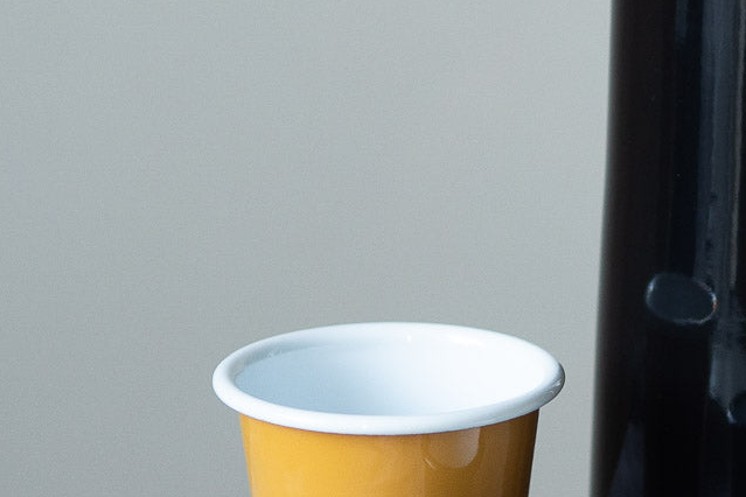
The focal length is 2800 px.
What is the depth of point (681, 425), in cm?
73.8
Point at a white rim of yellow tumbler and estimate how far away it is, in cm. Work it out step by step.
Location: (387, 377)
Edges: (213, 379), (563, 375)
Span in the image = sqrt((563 - 213)**2 + (379 - 375)**2) = 350 px
Physical span ~ 9.3 cm
Distance = focal length * physical span / span in the image = 2800 * 9.3 / 350 = 74.4 cm
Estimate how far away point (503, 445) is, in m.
0.70
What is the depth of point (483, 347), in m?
0.74
